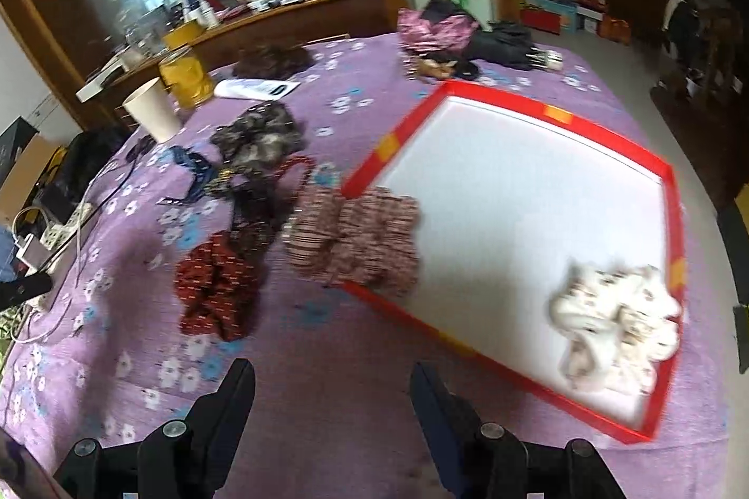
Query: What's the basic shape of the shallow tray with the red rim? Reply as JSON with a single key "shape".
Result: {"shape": "rectangle"}
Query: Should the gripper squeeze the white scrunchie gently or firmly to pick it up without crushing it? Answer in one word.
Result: Gently
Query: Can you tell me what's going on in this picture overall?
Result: A black two-fingered gripper is held over a table covered with a purple floral cloth. Several fabric scrunchies are gathered on the table near a shallow white tray with a red rim, and a pale one lies inside it. Other odds and ends, such as a white cup, a yellow container and some cables, are around the edges.
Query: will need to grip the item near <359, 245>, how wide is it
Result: 8.1 cm
